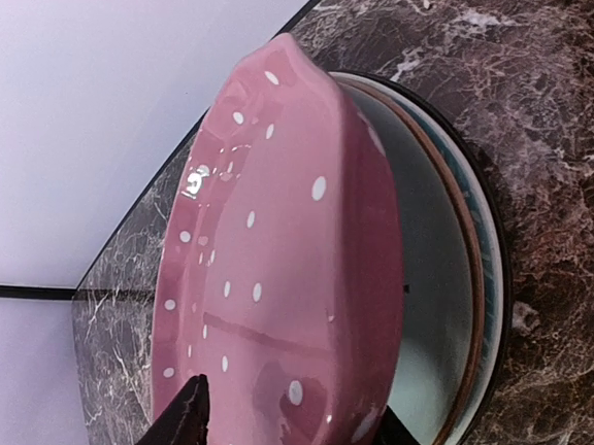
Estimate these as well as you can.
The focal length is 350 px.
**Question:** The spot at pixel 482,331 is how far from the stacked plates located at 436,254? Give it in cm.
**Answer:** 2.8 centimeters

**Question:** How far apart are the spot at pixel 34,255 and the spot at pixel 494,310 in real space, point to point? Give it in cm.
**Answer:** 78.2 centimeters

**Question:** How far is the spot at pixel 106,398 from the spot at pixel 457,83? Give it in cm.
**Answer:** 67.0 centimeters

**Question:** The spot at pixel 396,420 to the spot at pixel 57,385, how far? Give it in cm.
**Answer:** 101.6 centimeters

**Question:** Depth reading at the stacked plates located at 436,254? Give it in cm.
**Answer:** 10.4 centimeters

